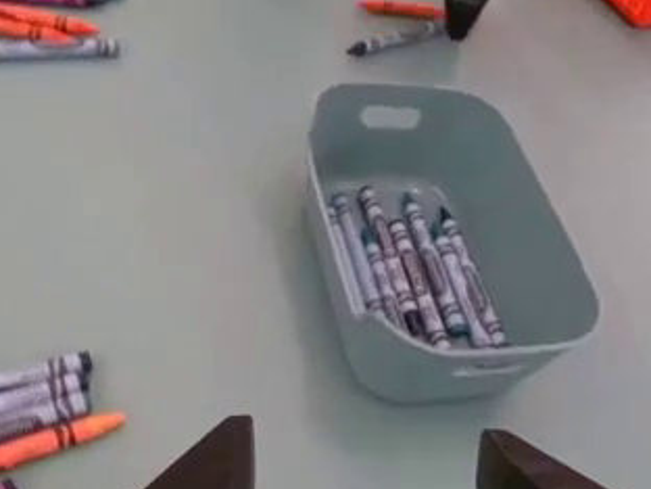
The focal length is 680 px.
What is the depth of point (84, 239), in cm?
30.7
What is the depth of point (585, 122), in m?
0.455
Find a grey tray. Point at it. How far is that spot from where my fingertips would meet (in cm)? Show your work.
Where the fingertips would meet: at (381, 458), depth ≈ 10.9 cm
Grey tray: at (551, 301), depth ≈ 30.5 cm
Forward = object depth − fingertip depth = 30.5 − 10.9 = 19.6 cm
Right of the fingertips ≈ 9.6 cm
Down from the fingertips ≈ -3.7 cm
Straight-line distance = √(forward² + right² + down²) = √(19.6² + 9.6² + (-3.7)²) = 22.1 cm
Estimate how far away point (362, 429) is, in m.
0.288
